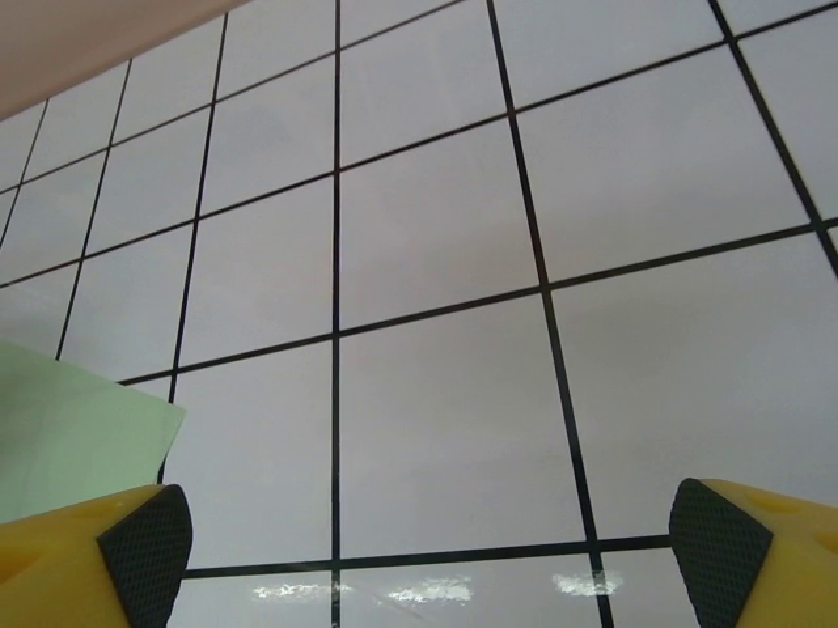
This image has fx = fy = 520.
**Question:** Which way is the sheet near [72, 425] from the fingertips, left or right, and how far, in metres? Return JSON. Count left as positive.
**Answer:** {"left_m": 0.201}

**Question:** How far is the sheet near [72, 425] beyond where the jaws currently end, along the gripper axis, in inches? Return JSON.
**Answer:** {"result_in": 6.5}

